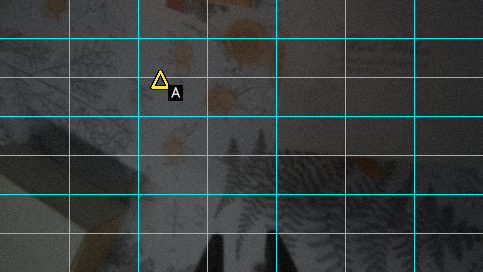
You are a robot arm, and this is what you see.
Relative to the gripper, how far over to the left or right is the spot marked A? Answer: left: 5.6 cm
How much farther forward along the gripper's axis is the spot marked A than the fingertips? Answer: 8.5 cm
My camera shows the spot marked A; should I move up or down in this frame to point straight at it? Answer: up
